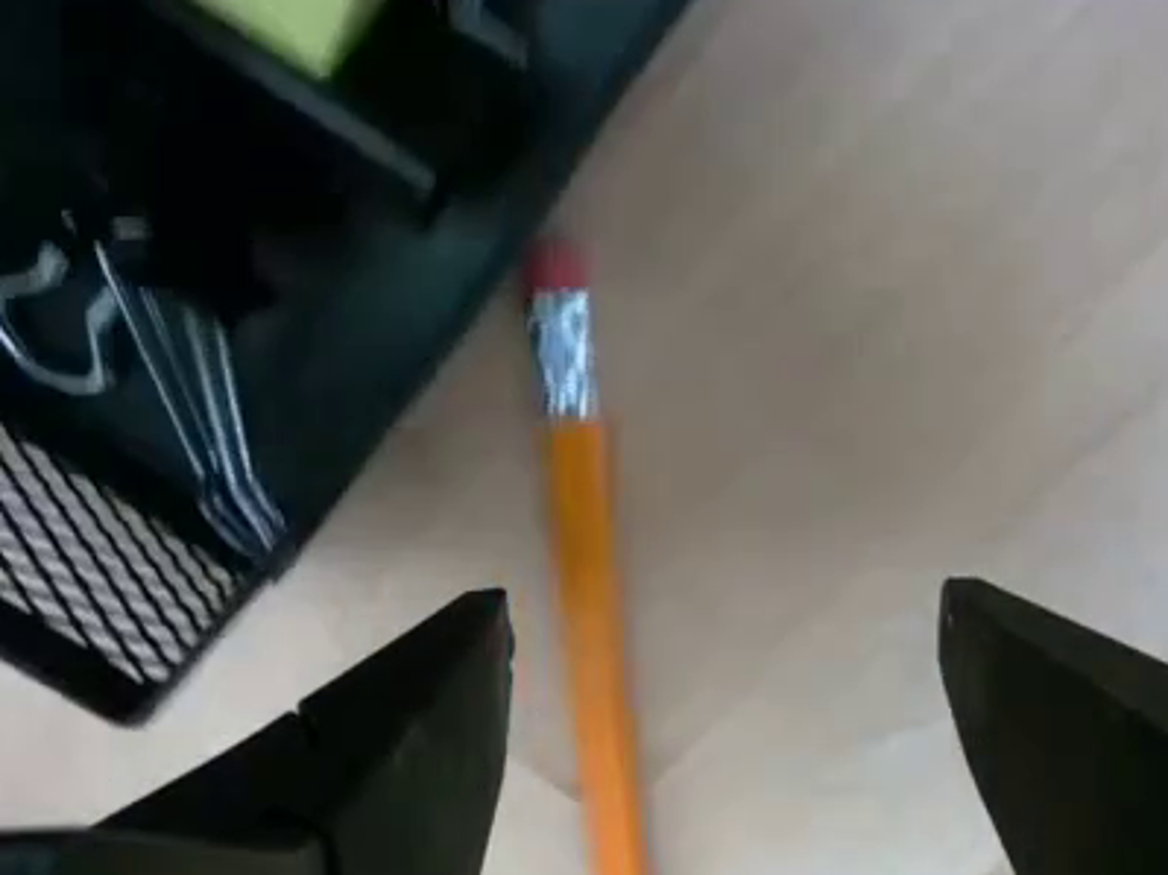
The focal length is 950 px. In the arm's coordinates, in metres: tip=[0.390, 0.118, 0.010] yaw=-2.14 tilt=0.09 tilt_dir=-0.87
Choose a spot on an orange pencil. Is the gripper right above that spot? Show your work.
Orange pencil: at (578, 616)
Where the gripper would land: (708, 578)
Offset right in the image ≈ -0.017 m
Offset up in the image ≈ -0.005 m
Image right, in the arm's axes = (cos(yaw), sin(yaw)) = (cos(-2.14), sin(-2.14)) = (-0.539, -0.842)
Image up, in the arm's axes = (-sin(yaw), cos(yaw)) = (0.842, -0.539)
Move = offset right * image right + offset up * image up = -0.017 * (-0.539, -0.842) + (-0.005) * (0.842, -0.539) = (0.005, 0.017) m
New position = tip + move = (0.390, 0.118) + (0.005, 0.017) = (0.395, 0.135) m
Length of the move = sqrt(0.005^2 + 0.017^2) = 0.018 m
Lined up (within 0.02 m)? 0.018 < 0.02, so yes
